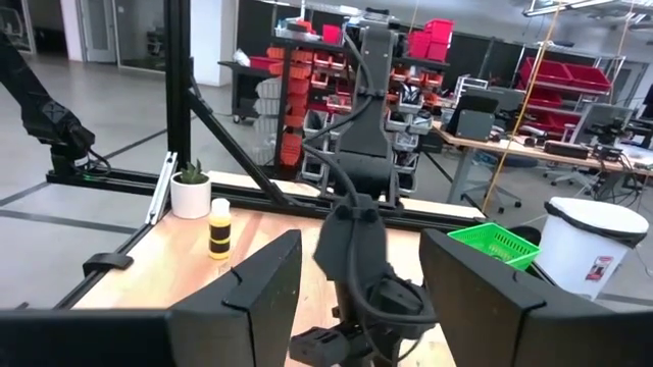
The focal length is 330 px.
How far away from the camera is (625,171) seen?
2.183 metres

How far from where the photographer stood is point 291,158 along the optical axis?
2736 millimetres

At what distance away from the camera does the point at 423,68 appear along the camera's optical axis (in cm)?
213.0

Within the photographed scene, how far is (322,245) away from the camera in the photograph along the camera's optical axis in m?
0.290

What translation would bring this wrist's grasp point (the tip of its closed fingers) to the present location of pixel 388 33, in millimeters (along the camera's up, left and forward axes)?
(207, -64, 299)

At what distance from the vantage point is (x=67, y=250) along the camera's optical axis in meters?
1.716

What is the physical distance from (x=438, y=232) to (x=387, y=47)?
0.355 meters

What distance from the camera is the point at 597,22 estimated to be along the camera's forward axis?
4.649 m

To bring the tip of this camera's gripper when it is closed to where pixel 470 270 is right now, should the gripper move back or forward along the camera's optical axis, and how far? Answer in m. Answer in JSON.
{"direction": "back", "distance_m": 0.034}

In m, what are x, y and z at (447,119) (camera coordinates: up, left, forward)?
(0.460, -0.833, 2.310)

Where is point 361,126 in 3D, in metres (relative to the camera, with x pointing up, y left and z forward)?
(0.066, -0.038, 0.374)

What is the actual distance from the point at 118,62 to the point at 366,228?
6562mm

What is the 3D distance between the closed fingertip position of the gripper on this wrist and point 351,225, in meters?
0.185

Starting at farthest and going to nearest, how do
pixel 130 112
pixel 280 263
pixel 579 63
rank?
pixel 579 63 > pixel 130 112 > pixel 280 263

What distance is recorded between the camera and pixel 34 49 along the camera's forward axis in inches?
209.68

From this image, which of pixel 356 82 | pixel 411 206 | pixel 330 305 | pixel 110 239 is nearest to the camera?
pixel 356 82

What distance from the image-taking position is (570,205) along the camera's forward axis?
176.6 cm

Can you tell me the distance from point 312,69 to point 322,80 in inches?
4.07

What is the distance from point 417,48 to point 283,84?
1024mm

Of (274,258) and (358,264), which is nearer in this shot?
(274,258)

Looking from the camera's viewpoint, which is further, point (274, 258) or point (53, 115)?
point (53, 115)

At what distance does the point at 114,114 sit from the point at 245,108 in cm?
143.8

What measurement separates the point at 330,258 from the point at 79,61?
705.0 centimetres

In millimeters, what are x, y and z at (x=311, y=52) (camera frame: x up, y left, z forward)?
(939, 117, 2332)

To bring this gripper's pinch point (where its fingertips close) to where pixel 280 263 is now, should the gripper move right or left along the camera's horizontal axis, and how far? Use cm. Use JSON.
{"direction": "left", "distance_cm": 2.2}

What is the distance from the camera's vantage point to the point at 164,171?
2.111ft

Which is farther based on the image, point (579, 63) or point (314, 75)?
point (579, 63)
